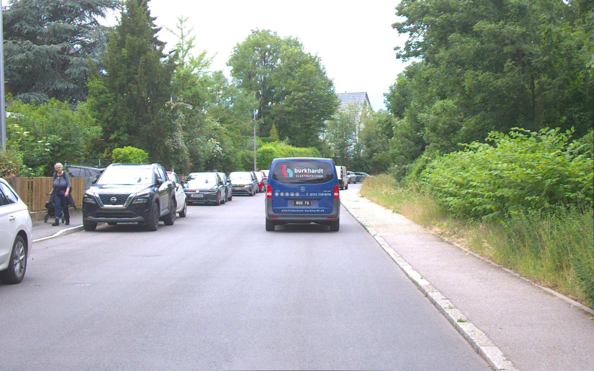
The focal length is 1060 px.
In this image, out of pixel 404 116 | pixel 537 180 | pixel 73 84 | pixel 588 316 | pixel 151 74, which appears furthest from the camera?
pixel 404 116

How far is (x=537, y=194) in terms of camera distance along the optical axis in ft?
53.4

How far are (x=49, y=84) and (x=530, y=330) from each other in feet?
177

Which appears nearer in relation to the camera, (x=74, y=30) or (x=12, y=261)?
(x=12, y=261)

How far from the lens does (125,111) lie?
49266 mm

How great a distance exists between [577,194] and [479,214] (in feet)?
20.8

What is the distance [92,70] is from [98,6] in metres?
4.83

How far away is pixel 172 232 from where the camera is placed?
26.3 m

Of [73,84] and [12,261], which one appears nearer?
[12,261]

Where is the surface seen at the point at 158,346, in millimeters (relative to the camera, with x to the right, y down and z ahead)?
(-1200, 1434, 9307)

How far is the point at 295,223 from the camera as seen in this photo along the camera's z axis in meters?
25.8

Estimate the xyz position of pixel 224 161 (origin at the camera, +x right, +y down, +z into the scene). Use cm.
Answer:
(-509, -145, 7637)

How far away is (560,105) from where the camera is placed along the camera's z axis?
39030 millimetres

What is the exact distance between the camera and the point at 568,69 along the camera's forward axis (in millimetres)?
34197

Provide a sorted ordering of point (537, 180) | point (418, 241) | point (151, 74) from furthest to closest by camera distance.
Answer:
point (151, 74) → point (418, 241) → point (537, 180)

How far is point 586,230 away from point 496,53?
78.8 ft

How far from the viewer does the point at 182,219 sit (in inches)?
1163

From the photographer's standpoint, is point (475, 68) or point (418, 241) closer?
point (418, 241)

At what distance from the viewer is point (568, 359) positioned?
27.5ft

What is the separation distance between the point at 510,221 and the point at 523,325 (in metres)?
8.81

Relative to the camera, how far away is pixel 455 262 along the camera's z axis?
17211 millimetres

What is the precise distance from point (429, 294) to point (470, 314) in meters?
2.35

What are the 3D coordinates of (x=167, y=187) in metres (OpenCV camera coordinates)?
(-3.32, 0.16, 27.55)
